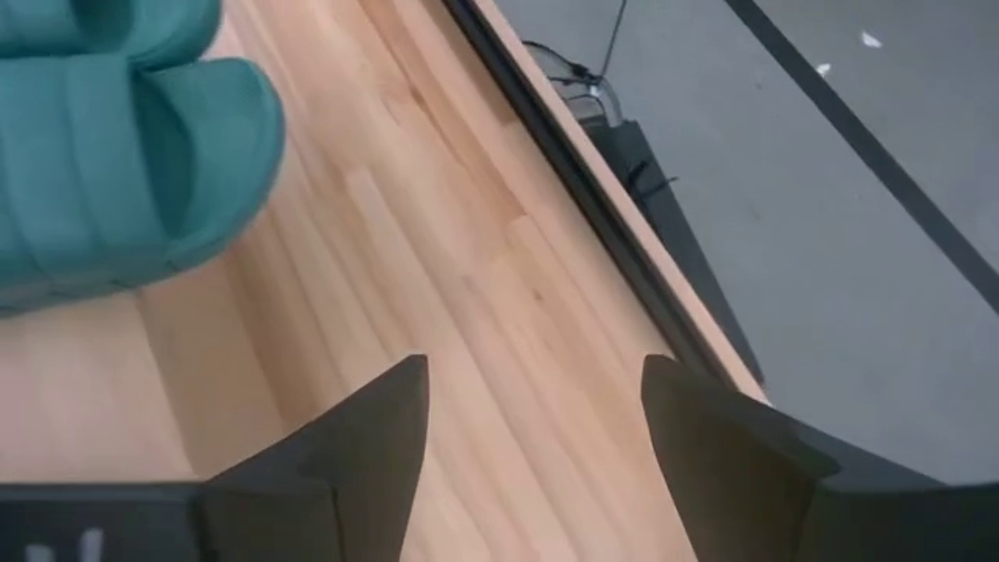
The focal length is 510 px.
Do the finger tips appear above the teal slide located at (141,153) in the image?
no
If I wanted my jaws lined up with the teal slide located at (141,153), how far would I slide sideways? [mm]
left: 161 mm
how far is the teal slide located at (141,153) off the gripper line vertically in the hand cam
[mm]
up: 33 mm
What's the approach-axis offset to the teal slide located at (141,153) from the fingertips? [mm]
125 mm
